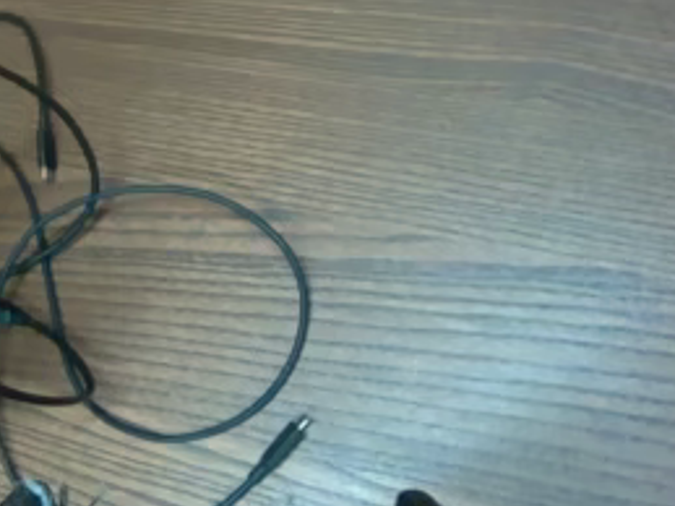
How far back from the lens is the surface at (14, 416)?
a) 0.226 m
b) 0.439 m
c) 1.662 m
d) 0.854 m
b

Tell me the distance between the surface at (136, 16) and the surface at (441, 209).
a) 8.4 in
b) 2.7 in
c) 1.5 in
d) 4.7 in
a

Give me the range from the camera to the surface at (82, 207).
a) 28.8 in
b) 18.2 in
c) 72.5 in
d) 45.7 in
b

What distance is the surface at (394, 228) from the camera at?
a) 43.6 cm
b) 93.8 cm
a

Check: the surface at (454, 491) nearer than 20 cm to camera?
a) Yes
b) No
b

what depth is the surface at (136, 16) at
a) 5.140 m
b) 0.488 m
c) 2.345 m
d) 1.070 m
b

